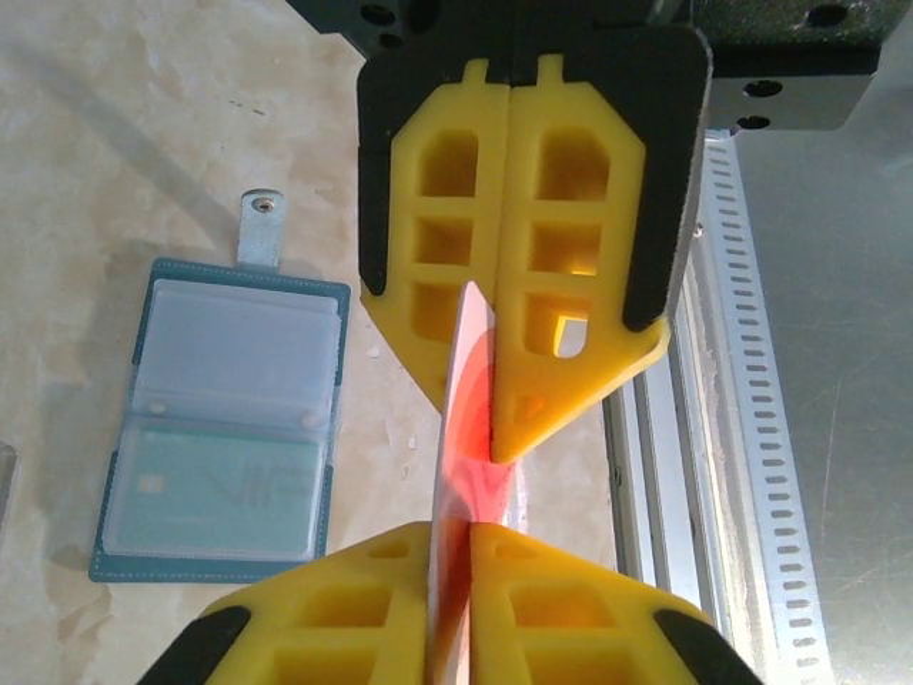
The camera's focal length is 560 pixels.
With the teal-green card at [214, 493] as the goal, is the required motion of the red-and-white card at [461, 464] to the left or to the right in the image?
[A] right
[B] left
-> B
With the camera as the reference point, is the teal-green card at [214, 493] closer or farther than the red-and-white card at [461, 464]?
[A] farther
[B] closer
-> A
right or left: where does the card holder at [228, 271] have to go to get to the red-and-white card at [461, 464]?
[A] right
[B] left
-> A
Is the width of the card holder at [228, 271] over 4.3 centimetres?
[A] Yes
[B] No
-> A
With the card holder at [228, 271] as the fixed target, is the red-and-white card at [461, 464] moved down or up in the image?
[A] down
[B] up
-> B
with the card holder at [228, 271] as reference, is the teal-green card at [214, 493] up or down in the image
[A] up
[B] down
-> B
